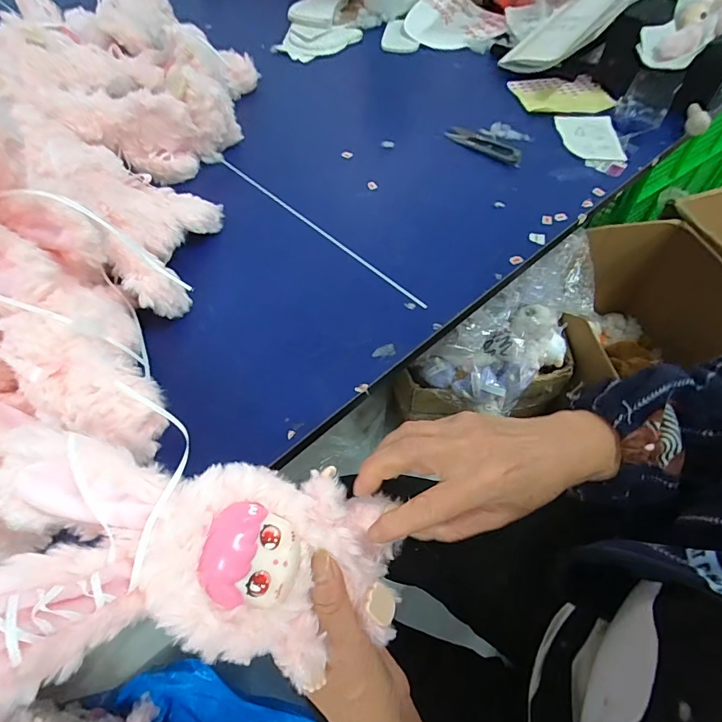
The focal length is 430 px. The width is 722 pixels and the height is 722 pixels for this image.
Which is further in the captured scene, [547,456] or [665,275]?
[665,275]

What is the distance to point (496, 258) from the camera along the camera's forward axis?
0.434m

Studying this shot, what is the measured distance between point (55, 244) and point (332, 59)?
0.538 metres

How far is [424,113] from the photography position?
59.1 cm

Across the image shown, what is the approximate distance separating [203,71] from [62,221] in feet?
0.942

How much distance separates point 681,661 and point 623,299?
0.916 meters

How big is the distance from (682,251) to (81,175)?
1.026 metres

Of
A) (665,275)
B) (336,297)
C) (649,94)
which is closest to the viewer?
(336,297)

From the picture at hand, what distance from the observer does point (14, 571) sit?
18.4cm

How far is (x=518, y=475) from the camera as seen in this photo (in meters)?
0.243

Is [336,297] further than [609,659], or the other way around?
[336,297]

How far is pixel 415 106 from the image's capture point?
0.612 m

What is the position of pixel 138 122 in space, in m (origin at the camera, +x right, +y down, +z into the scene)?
(-0.239, -0.250, 0.496)

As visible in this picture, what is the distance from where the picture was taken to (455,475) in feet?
0.787

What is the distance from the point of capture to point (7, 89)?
0.473 metres

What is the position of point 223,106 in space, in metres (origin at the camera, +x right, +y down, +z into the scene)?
(-0.154, -0.280, 0.521)

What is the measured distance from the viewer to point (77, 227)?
331 mm

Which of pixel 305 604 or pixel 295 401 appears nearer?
pixel 305 604

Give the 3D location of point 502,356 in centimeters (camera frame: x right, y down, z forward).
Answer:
(22.0, 0.0, 66.2)

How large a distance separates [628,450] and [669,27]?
1.979ft

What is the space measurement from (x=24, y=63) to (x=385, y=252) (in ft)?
1.486

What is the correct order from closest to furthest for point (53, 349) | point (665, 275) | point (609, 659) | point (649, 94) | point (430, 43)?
point (609, 659) → point (53, 349) → point (649, 94) → point (430, 43) → point (665, 275)

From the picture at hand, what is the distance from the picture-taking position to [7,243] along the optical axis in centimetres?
30.8
